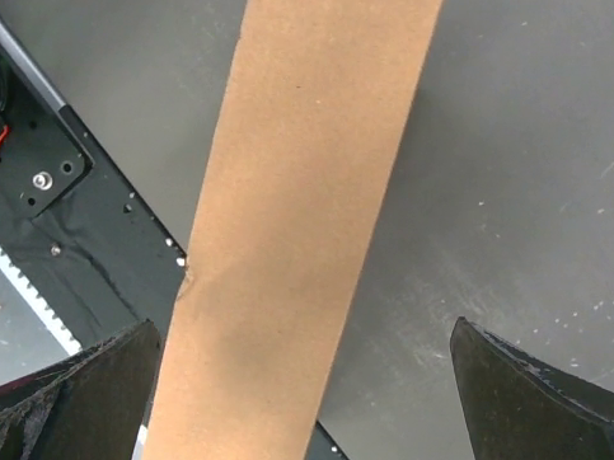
Query: please estimate depth for point x=98, y=226
(Unit: millimetres)
Result: 382mm
Query: Which one is closer to the lens, point x=84, y=367 or point x=209, y=310, in this image?
Result: point x=84, y=367
Query: What's the distance from my viewpoint to point x=333, y=306 in millimetres?
Result: 176mm
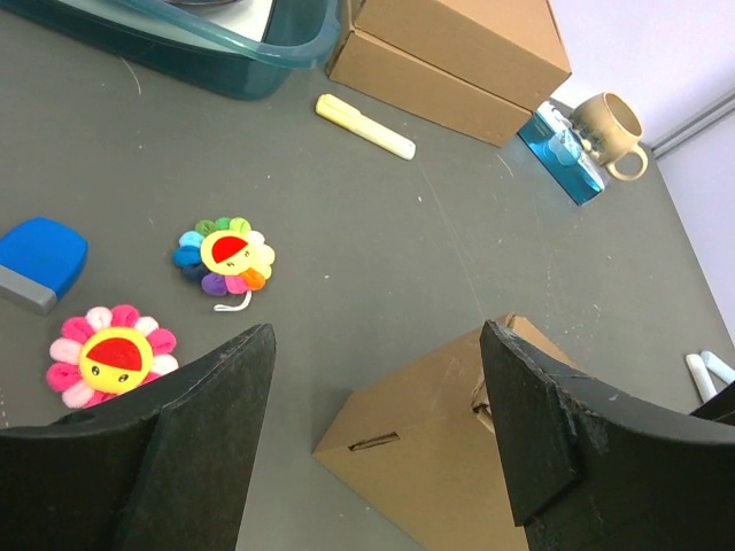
Query: please estimate depth for point x=145, y=496
(Unit: millimetres)
Result: 69mm
Query: Which one is closer to the lens, point x=293, y=338 or point x=338, y=254, in this image?
Result: point x=293, y=338
Query: What's the distance from my viewpoint to point x=275, y=225 in millimetres?
Result: 389mm
